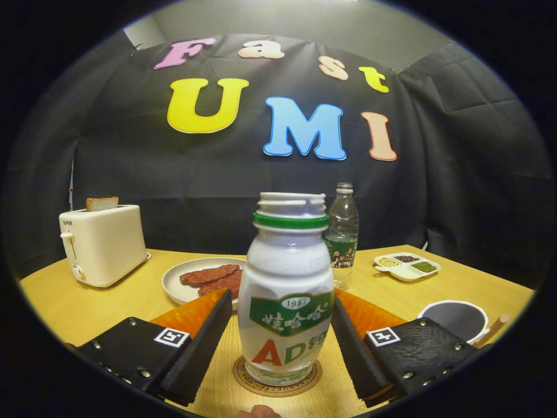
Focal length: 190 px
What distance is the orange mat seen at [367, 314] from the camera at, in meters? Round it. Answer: ~0.09 m
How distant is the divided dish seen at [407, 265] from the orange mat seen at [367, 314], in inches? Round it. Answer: ~15 in
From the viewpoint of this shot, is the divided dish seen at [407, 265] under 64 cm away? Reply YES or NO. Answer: YES
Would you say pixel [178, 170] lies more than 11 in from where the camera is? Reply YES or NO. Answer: YES
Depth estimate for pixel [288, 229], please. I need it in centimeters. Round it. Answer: ~10 cm
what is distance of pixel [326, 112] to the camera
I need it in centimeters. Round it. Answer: ~70 cm
